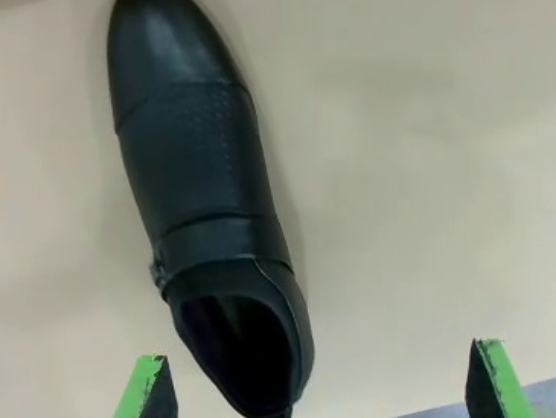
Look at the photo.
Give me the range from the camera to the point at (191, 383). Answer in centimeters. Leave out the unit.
42.8
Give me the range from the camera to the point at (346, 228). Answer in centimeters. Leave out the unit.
36.9
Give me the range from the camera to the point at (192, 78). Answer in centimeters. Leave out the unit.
28.6
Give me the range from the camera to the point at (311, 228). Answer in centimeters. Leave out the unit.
36.9
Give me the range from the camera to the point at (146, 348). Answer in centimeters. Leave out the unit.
41.5
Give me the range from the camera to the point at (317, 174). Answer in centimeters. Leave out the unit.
35.4
